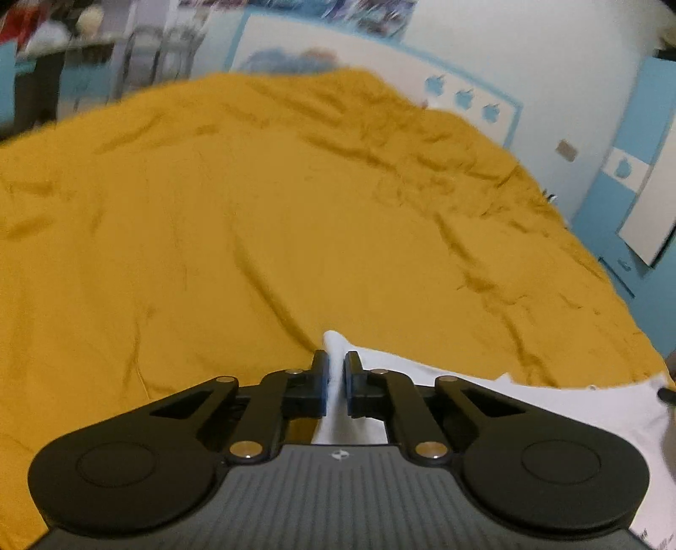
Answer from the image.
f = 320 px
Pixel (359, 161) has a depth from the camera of 70.2 centimetres.
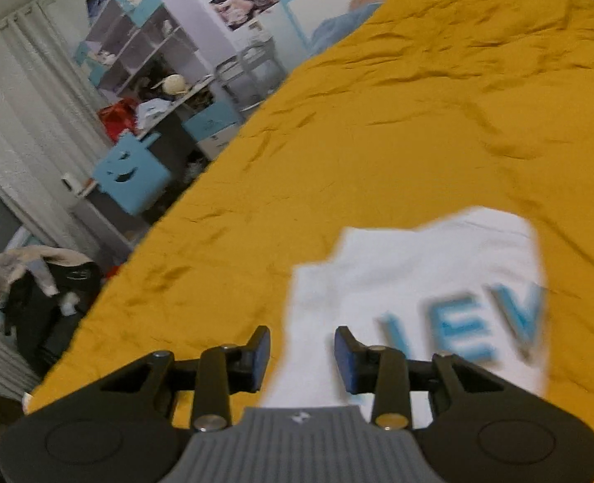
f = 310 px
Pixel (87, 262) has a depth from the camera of 179.7 centimetres.
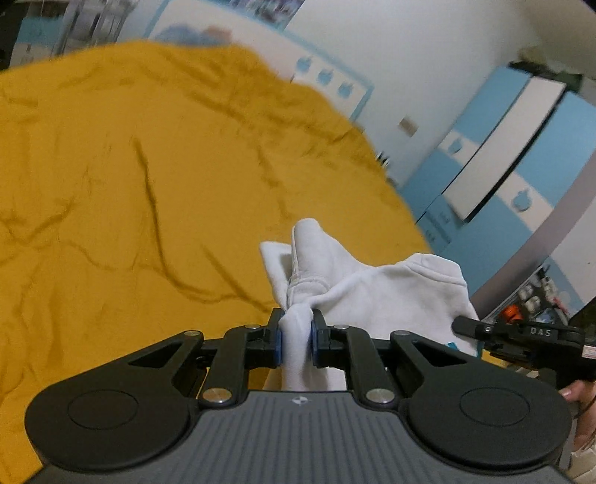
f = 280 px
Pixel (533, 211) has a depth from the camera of 122.1 centimetres.
